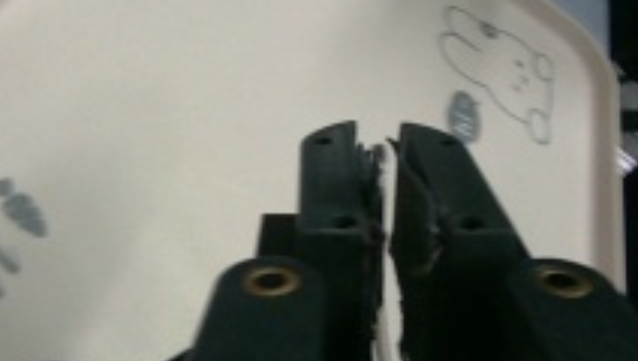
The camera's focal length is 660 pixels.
Q1. Say how far pixel column 109, row 239 is from pixel column 124, row 94. [mm] Return JSON.
A1. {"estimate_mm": 52}

Q2. Depth of pixel column 109, row 239 from the viewer (mm)? Return JSON.
A2. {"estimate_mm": 188}

Q3. How far back from the lens is pixel column 419, row 290 (mm)? Return JSON.
A3. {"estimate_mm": 86}

Q4. Could you tell me how far apart pixel column 552, row 103 and pixel column 290, row 194 really are (mm)? Return JSON.
A4. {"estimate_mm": 178}

Q5. Which is closest to the camera between pixel column 290, row 194 and pixel column 470, row 185? Return JSON.
A5. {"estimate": "pixel column 470, row 185"}

Q6. Relative to the camera, is pixel column 519, row 154 nearer than pixel column 124, row 94? Return JSON.
A6. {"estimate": false}

Q7. I'd like the distance from the camera to pixel column 552, row 103. [mm] Return JSON.
A7. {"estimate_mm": 339}

Q8. In three-dimensional space, how far apart are pixel column 419, row 290 and pixel column 470, row 185 (mm)? Return JSON.
A8. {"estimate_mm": 17}

